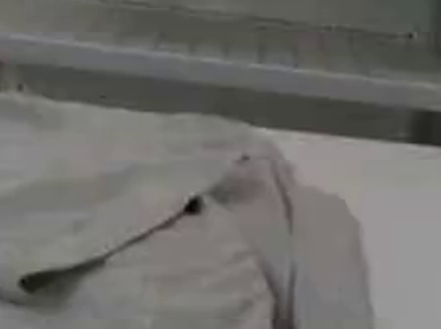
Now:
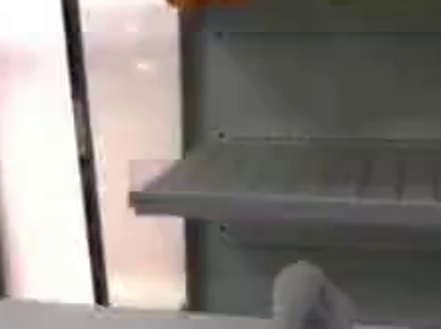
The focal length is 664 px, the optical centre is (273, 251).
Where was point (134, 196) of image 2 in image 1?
out of view
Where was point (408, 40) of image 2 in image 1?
out of view
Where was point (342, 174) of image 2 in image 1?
[139, 31]
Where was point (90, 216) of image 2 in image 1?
out of view
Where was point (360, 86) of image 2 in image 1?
out of view
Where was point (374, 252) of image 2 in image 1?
hidden
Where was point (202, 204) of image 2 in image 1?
out of view
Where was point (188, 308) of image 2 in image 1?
out of view
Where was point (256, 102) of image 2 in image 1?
out of view
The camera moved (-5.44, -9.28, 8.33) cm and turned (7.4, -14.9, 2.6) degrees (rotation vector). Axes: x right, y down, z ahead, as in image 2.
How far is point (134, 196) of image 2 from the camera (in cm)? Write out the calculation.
Same point in image 1: out of view, so can't triangulate
Depth ≈ 105.9 cm
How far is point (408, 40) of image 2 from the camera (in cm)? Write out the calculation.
Same point in image 1: out of view, so can't triangulate
Depth ≈ 123.8 cm
